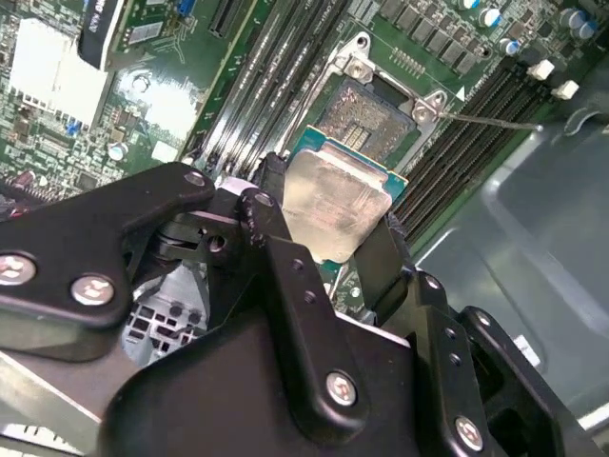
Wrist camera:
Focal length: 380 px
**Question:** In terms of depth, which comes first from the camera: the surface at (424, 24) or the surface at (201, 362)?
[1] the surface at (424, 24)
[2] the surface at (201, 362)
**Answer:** [2]

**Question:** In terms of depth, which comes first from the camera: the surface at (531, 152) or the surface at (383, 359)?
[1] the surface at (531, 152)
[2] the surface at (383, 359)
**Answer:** [2]

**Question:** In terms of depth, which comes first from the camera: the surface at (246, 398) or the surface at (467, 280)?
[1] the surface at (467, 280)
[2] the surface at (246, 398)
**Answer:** [2]

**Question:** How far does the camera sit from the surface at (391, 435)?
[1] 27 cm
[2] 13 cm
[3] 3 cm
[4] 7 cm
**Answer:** [4]

